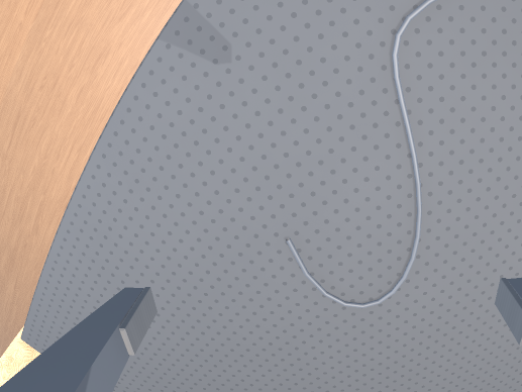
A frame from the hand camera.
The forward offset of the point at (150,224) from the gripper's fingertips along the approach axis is 17.7 cm.
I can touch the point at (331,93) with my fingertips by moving 0.6 cm to the right, 4.1 cm up and 17.0 cm forward.
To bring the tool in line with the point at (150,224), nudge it left.
